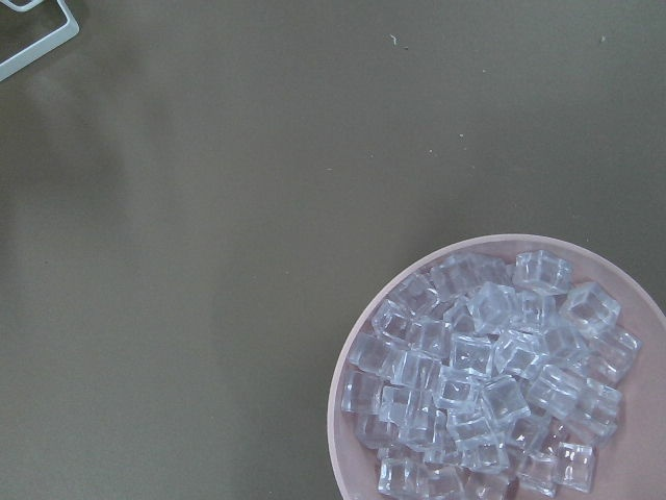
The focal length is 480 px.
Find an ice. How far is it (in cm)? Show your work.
Position in the image: (544, 273)
Edges: (514, 272), (571, 272)
Apparent size = 571 - 514 = 57 px
Actual size ≈ 3.2 cm
Depth = focal length × actual size / apparent size = 480 × 3.2 / 57 = 26.9 cm
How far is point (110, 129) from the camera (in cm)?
34.5
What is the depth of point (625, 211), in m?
0.356
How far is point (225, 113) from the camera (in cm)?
34.7
